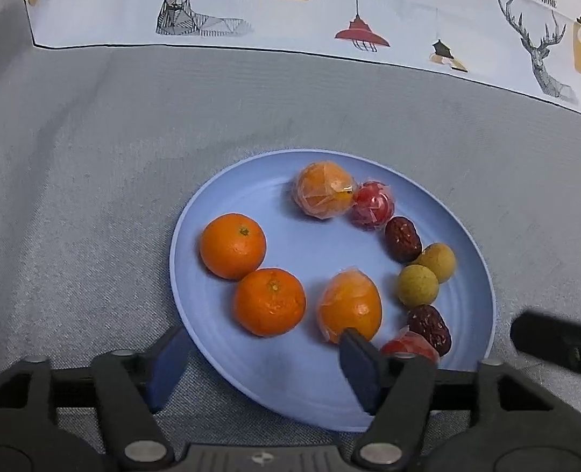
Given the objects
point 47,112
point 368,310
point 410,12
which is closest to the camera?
point 368,310

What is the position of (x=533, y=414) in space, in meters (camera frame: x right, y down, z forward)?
(0.050, 0.036, 0.065)

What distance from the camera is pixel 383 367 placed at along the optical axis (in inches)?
3.87

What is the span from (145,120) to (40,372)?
0.938ft

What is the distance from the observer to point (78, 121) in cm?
30.4

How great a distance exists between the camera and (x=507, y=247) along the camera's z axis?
0.303 meters

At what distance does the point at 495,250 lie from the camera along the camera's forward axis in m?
0.299

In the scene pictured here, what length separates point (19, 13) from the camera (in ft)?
1.008

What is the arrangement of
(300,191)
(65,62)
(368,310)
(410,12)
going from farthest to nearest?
1. (410,12)
2. (65,62)
3. (300,191)
4. (368,310)

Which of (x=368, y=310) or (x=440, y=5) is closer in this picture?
(x=368, y=310)

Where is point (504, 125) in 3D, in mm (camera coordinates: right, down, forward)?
(276, -140, 448)

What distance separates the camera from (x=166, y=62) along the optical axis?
0.394 meters

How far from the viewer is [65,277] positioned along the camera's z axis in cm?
21.4

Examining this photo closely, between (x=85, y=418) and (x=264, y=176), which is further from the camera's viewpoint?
(x=264, y=176)

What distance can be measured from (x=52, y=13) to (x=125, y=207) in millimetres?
359

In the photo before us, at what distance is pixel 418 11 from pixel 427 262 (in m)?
0.475

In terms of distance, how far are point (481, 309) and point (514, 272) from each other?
8.0 centimetres

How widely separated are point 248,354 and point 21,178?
0.699 ft

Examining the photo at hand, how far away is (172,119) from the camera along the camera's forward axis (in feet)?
1.086

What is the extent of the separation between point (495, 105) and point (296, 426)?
48.9cm

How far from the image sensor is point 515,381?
8.1 cm

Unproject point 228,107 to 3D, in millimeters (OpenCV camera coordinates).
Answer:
(-57, -120, 359)
